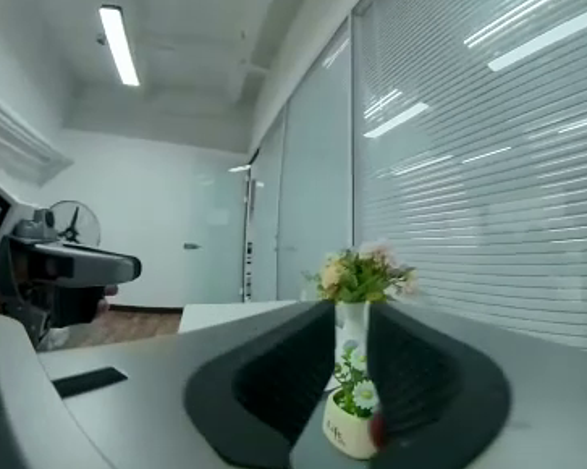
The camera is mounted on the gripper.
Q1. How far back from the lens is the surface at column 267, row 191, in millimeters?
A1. 2127

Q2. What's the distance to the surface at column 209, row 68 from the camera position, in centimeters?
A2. 225.9

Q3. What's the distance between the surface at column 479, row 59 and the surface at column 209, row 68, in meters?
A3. 2.697

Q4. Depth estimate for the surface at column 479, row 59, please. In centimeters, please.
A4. 34.4

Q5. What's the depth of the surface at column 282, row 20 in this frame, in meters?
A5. 1.630

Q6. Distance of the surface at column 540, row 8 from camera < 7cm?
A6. no

